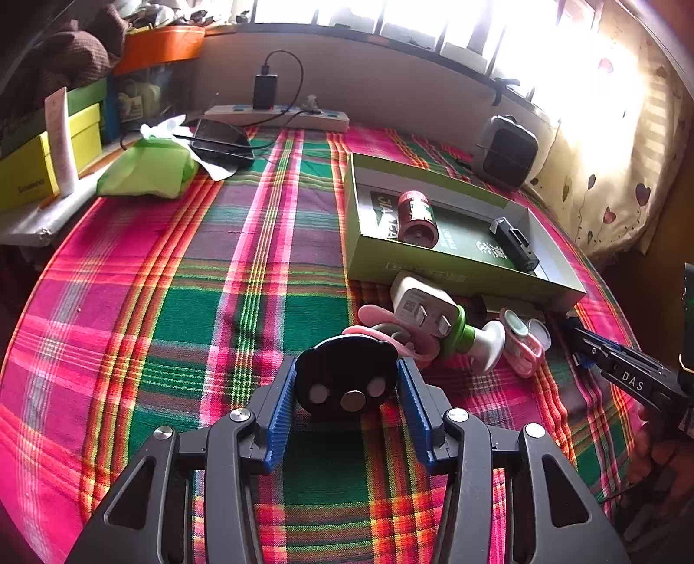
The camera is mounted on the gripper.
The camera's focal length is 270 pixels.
Guess how far the surface at (473,164) is from the lens. (in cm) Just the number.
Answer: 41.7
Guess how far the surface at (290,393) is from the lens. (in cm) Just the number.
Answer: 9.9
Guess how far the surface at (351,116) is from the lens. (in cm) Just the number.
Answer: 50.0
Guess how far the surface at (510,368) is from the lens. (in cm) Just the number.
Answer: 15.5
Guess how far the surface at (150,175) is from the lens. (in cm) Just the number.
Answer: 16.9
